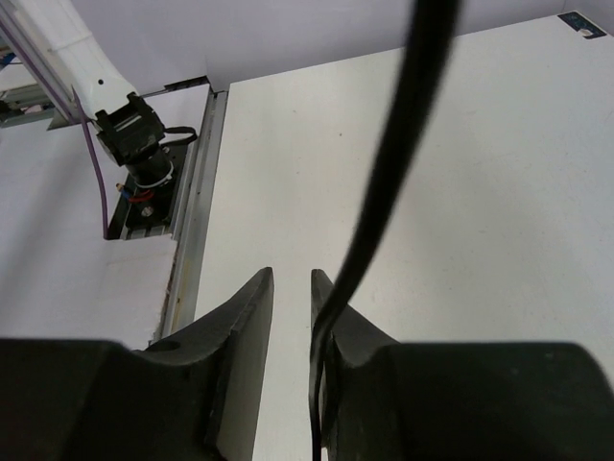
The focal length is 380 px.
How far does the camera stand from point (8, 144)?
0.815 meters

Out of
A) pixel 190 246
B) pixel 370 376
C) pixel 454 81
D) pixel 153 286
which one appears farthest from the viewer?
pixel 454 81

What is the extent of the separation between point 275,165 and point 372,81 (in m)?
0.267

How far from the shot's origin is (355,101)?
0.663 metres

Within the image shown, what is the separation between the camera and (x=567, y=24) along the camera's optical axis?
2.272 ft

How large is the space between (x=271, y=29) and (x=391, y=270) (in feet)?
1.891

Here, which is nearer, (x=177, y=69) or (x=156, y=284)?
(x=156, y=284)

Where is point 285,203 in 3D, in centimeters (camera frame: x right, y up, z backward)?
(-3.1, 4.7, -53.4)

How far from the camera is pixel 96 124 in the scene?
490 mm

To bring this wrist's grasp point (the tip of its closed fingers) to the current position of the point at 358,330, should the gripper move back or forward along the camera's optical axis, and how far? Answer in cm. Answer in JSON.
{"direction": "back", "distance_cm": 6.1}

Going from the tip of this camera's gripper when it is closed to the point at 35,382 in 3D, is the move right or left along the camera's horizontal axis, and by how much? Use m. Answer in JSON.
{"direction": "left", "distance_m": 0.017}

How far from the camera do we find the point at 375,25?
751 mm

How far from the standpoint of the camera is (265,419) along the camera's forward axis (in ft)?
1.165

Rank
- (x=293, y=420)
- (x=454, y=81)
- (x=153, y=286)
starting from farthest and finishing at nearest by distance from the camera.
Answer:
(x=454, y=81), (x=153, y=286), (x=293, y=420)

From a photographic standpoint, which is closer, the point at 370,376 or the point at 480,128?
the point at 370,376

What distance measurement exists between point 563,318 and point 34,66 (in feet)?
3.050

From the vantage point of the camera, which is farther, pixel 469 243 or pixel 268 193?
pixel 268 193

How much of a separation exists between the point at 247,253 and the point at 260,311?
14.64 inches

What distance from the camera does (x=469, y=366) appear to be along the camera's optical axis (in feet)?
0.112

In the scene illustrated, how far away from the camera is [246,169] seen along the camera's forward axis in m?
0.600

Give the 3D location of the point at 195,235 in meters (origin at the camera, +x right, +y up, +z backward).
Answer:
(-0.160, 0.001, -0.537)

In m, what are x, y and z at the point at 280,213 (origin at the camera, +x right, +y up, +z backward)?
(-0.037, 0.031, -0.524)

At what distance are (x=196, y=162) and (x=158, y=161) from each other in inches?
3.51

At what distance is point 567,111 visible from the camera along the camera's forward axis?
1.785 feet

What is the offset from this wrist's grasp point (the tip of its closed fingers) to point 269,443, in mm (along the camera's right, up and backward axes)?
(-29, -173, -192)

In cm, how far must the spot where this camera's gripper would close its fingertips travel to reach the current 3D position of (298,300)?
28.7

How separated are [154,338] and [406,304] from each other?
11.39 inches
